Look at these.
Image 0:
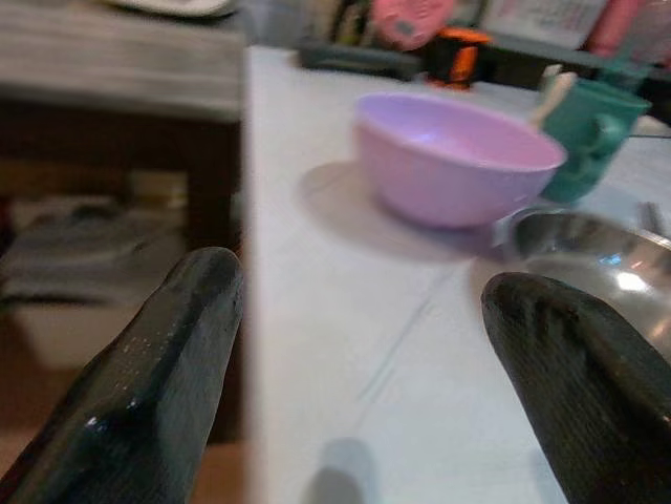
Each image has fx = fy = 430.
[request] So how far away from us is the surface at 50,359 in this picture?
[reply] 923mm
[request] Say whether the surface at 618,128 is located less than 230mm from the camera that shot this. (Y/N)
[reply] N
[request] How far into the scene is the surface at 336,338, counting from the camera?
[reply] 199mm
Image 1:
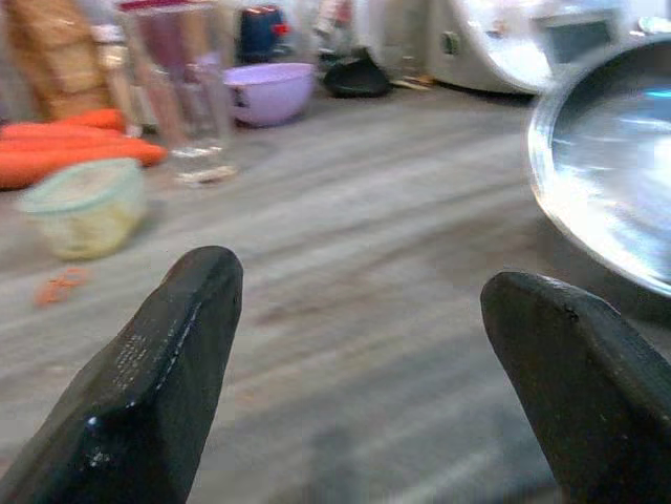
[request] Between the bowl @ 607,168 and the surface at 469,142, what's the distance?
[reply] 210mm
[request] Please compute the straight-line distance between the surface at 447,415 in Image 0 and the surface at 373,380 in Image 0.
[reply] 33mm
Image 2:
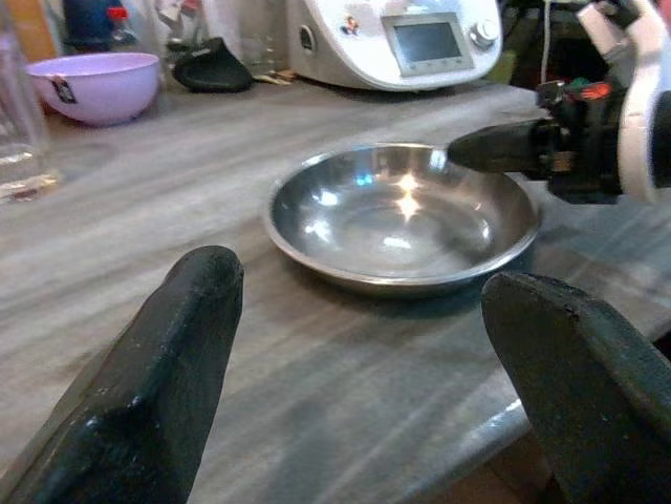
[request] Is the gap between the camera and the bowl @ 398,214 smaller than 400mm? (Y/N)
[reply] Y
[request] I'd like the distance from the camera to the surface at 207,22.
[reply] 596mm
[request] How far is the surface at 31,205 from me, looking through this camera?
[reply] 315mm
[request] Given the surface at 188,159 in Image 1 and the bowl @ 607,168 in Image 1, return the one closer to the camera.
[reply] the bowl @ 607,168 in Image 1
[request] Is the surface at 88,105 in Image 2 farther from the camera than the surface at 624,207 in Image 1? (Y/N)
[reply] Y
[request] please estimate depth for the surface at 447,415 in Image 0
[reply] 176mm
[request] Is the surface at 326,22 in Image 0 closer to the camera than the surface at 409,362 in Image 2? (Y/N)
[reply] N
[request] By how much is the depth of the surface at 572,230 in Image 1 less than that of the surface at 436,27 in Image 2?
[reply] 359mm
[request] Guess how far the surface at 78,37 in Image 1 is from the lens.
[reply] 523mm
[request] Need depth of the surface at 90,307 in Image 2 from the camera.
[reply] 215mm
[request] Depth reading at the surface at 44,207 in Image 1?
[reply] 265mm
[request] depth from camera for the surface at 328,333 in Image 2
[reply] 196mm
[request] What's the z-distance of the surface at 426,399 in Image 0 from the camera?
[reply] 180mm
